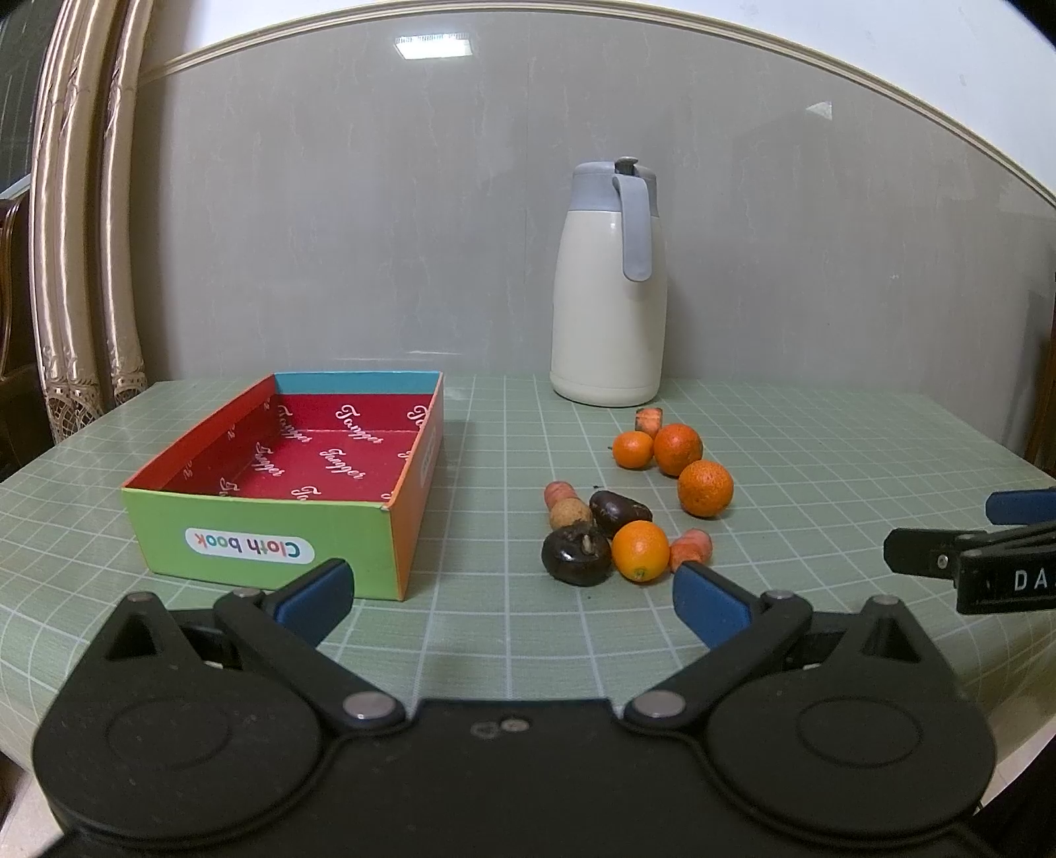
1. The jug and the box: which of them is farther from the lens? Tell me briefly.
The jug.
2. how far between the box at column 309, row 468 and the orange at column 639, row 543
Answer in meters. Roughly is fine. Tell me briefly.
That's roughly 0.26 m.
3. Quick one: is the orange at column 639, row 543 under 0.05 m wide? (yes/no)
yes
